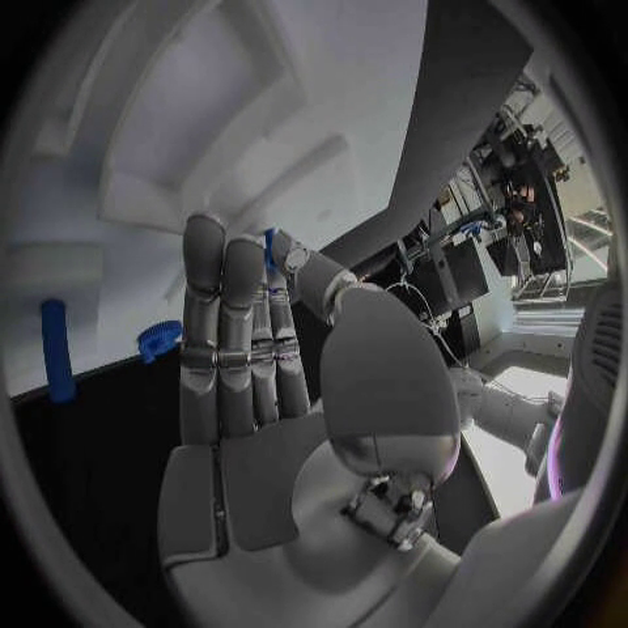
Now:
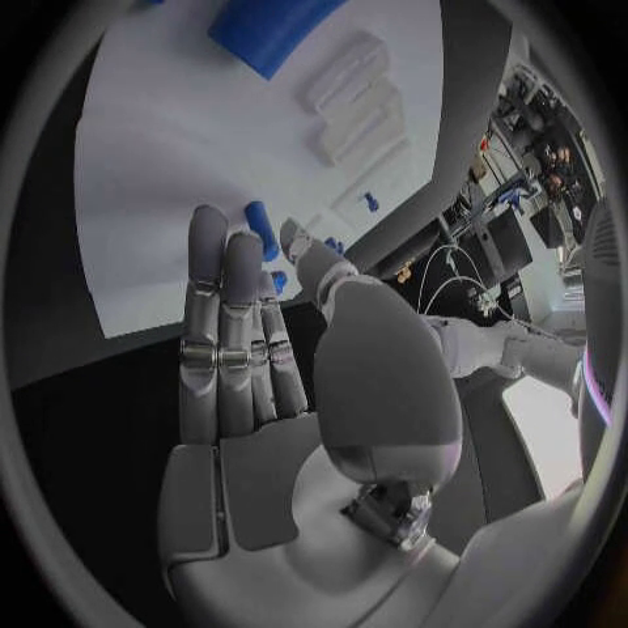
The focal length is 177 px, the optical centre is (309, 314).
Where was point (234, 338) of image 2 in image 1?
moved
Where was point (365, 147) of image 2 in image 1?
[237, 153]
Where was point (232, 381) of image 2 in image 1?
moved
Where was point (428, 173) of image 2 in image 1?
[384, 198]
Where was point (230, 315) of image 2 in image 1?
moved
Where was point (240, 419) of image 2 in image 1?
on the gripper
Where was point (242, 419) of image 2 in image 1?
on the gripper
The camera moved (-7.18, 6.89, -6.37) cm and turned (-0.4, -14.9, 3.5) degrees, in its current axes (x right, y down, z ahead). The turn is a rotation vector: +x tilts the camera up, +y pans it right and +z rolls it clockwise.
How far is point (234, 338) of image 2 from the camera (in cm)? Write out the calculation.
Match in image 1: it moved, so can't triangulate
Estimated depth ≈ 8.4 cm
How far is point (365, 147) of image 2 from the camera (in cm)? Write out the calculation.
Match in image 1: (237, 153)
Lens distortion: too large to triangulate
Estimated depth ≈ 13.4 cm
